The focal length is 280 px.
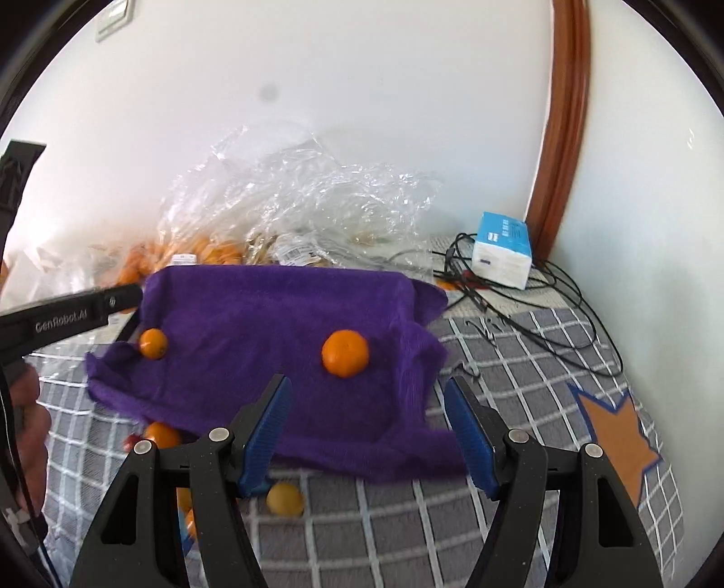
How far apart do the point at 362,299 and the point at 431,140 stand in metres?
0.289

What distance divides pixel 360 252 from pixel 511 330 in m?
0.223

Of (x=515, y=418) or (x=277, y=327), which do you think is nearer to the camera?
(x=515, y=418)

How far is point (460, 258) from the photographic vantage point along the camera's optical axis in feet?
1.339

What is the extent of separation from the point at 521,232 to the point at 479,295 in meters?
0.154

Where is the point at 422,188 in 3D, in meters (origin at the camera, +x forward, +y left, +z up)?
(0.361, -0.077, 0.167)

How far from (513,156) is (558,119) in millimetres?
128

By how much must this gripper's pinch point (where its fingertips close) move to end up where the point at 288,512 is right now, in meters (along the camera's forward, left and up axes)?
(0.021, 0.056, -0.106)

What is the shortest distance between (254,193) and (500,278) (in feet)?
1.246

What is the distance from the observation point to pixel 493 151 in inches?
15.86

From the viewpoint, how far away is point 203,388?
22.7 cm

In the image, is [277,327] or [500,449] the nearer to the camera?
[500,449]

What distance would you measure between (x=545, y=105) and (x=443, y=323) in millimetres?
468

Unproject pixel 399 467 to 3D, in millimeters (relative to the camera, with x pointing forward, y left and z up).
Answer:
(174, -23, -113)

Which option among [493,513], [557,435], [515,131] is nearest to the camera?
[493,513]

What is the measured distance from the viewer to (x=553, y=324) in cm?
31.7

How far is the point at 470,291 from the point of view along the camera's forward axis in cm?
35.0

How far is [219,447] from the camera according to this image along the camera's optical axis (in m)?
0.061

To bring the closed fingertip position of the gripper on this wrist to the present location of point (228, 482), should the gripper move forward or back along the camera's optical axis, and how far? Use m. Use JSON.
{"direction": "back", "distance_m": 0.078}

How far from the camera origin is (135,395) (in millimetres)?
203

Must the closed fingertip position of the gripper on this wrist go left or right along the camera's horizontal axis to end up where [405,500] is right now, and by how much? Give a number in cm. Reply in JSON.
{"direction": "right", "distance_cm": 2.7}

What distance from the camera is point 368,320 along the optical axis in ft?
0.999

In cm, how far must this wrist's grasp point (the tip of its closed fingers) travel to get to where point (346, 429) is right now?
10.6

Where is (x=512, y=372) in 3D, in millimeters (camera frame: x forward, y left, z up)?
(259, -152, -67)

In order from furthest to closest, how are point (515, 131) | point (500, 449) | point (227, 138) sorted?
point (515, 131)
point (227, 138)
point (500, 449)

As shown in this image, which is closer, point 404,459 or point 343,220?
point 404,459

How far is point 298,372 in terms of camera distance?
0.253 metres
